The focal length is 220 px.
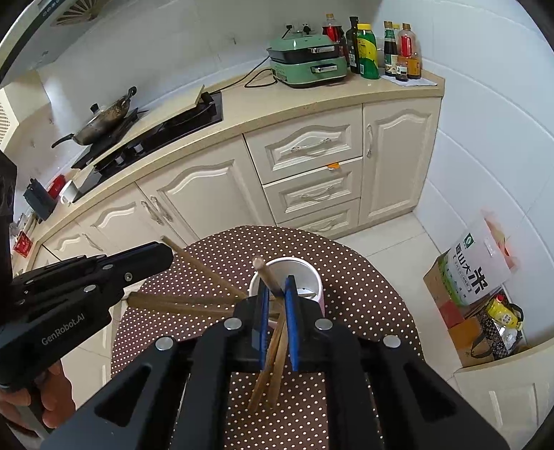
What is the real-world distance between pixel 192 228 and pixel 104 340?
994mm

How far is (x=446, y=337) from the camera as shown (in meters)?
0.701

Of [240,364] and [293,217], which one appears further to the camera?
[293,217]

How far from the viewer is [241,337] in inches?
2.85

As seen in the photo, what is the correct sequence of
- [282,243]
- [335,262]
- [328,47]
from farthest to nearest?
[328,47]
[282,243]
[335,262]

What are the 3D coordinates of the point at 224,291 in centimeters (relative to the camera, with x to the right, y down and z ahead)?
(-8.9, 11.3, 35.9)

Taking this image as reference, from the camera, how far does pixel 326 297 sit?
1.042 ft

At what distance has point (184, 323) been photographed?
33.5 centimetres

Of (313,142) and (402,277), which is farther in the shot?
(402,277)

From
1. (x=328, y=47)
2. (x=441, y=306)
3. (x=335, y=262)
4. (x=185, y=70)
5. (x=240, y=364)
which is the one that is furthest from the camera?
(x=185, y=70)

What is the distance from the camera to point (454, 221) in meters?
0.801

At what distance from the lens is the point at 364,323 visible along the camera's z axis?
0.277m

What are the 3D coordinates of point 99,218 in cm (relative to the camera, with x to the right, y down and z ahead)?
(-71.3, -2.9, 67.8)

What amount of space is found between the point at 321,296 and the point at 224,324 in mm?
158

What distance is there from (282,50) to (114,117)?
691mm

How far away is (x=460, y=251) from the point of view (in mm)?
611

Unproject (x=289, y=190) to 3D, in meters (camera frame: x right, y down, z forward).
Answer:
(0.046, -0.130, 0.823)

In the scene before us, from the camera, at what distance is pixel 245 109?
0.647 metres

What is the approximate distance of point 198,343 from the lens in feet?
0.213

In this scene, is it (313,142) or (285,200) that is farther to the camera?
(285,200)

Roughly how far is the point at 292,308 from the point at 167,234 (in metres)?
0.883

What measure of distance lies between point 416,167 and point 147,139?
1152 mm

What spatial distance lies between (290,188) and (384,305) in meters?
0.603
